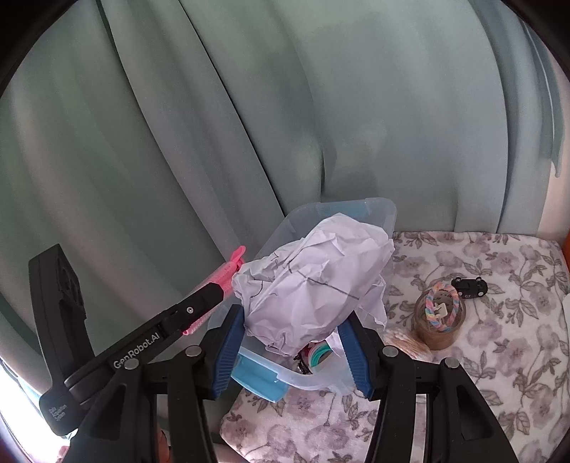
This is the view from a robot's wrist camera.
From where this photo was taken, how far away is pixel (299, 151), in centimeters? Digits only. 38.0
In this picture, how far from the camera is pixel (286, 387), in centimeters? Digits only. 20.4
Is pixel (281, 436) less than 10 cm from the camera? No.
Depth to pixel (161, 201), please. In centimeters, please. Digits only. 31.4
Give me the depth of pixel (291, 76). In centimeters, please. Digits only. 29.2
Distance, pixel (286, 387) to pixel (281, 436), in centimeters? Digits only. 14.3
